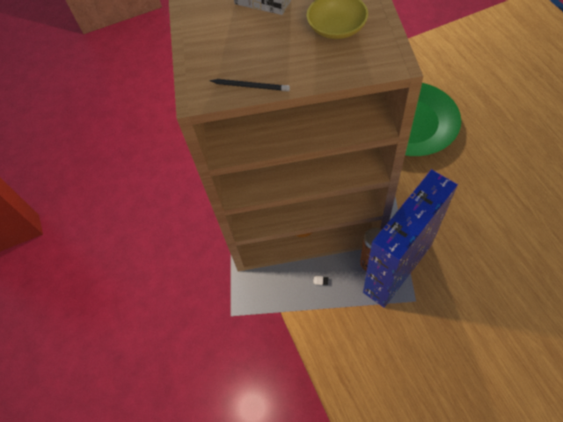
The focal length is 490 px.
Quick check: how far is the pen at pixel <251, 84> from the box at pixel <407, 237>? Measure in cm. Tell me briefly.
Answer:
approx 40.2 cm
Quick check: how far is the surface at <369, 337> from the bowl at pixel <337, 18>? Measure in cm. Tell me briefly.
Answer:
approx 66.2 cm
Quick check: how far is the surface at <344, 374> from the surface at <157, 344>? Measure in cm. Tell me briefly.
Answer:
approx 122.9 cm
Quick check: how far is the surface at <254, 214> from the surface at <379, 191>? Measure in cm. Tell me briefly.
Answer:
approx 27.1 cm
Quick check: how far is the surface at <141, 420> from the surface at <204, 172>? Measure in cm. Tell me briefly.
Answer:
approx 146.9 cm
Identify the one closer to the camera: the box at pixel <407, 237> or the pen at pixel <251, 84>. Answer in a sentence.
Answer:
The pen is closest.
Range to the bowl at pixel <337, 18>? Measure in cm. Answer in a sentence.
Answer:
It's roughly 76.8 cm from the lens.
